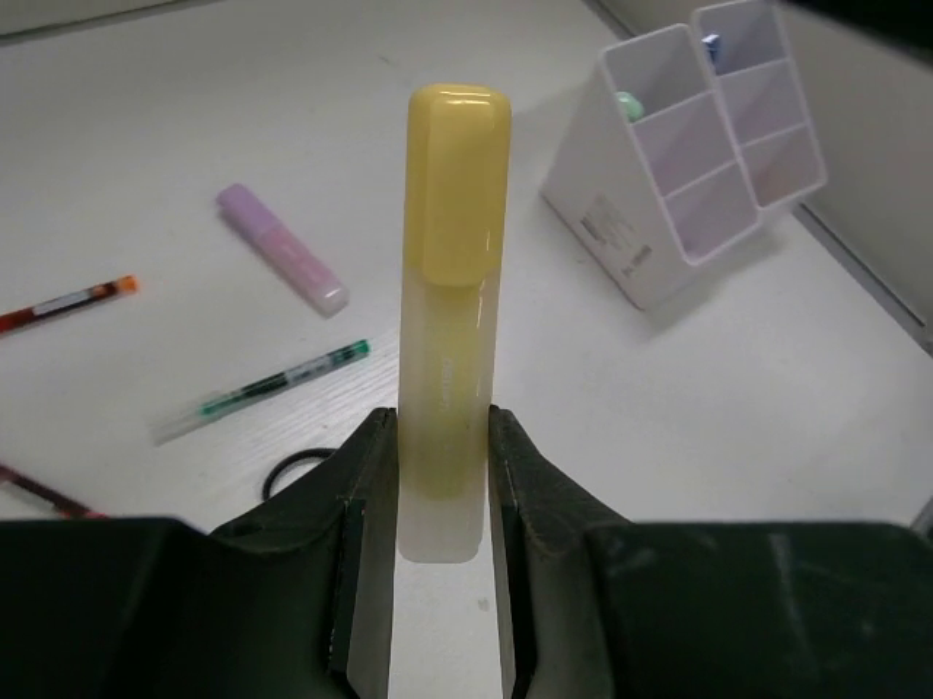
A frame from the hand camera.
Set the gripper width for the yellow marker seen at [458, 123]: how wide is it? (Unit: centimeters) approx. 2.3 centimeters
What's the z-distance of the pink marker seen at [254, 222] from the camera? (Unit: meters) approx. 0.402 meters
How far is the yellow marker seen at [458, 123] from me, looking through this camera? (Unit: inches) approx. 4.8 inches
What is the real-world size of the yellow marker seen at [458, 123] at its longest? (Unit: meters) approx. 0.117 meters
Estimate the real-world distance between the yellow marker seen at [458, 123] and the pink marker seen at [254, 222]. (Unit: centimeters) approx. 32.1 centimeters
